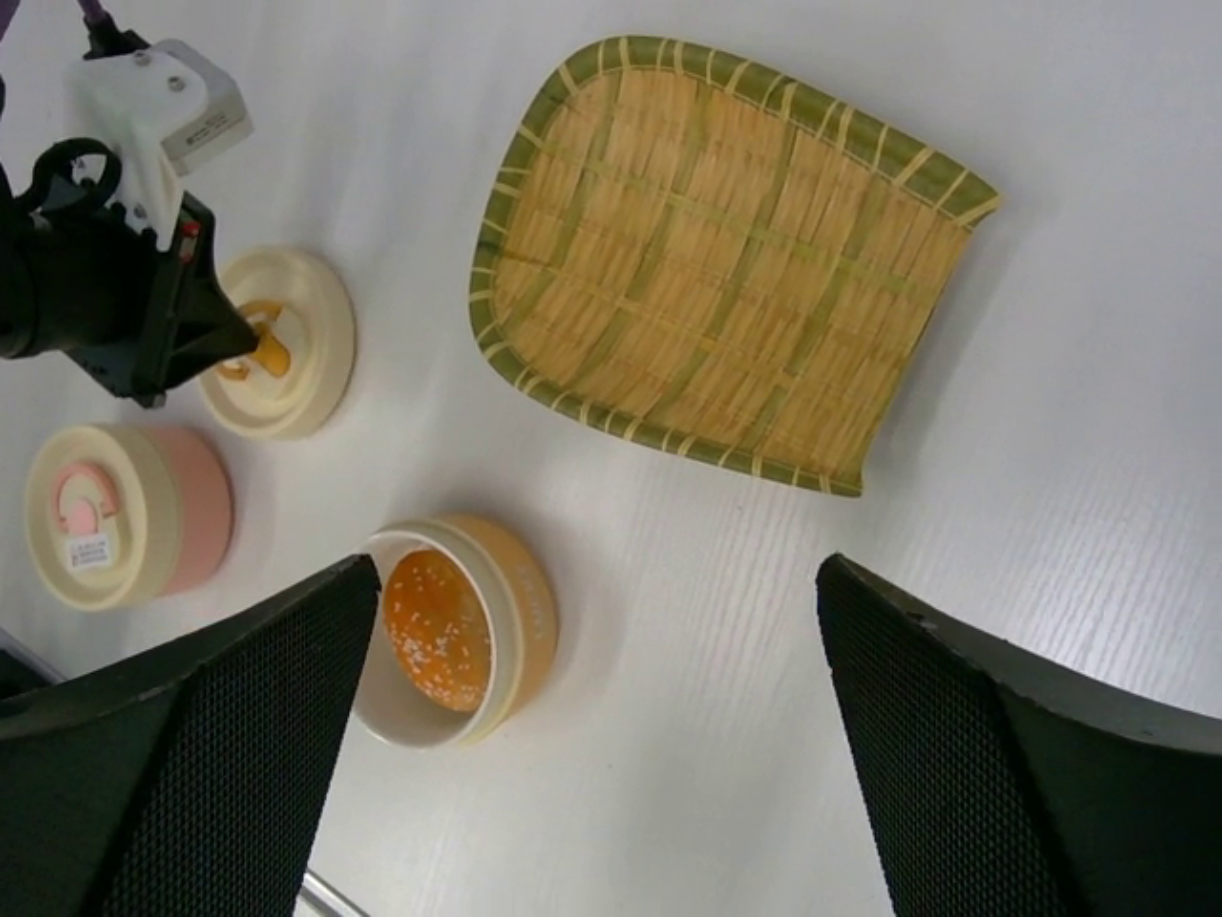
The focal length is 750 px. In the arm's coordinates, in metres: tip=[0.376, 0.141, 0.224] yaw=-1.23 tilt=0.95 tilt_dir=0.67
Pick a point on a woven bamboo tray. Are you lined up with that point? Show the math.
Woven bamboo tray: pixel (718, 253)
Where the gripper would land if lowered straight down: (786, 513)
Offset right in the picture ~ -0.028 m
Offset up in the picture ~ 0.117 m
Picture right, in the arm's axes = (cos(yaw), sin(yaw)) = (cos(-1.23), sin(-1.23)) = (0.334, -0.942)
Picture up, in the arm's axes = (-sin(yaw), cos(yaw)) = (0.942, 0.334)
Move = offset right * picture right + offset up * picture up = -0.028 * (0.334, -0.942) + 0.117 * (0.942, 0.334) = (0.101, 0.065) m
Goal = tip + move = (0.376, 0.141) + (0.101, 0.065) = (0.477, 0.206) m
Length of the move = sqrt(0.101**2 + 0.065**2) = 0.120 m
Lined up (within 0.02 m)? 0.120 >= 0.02, so no
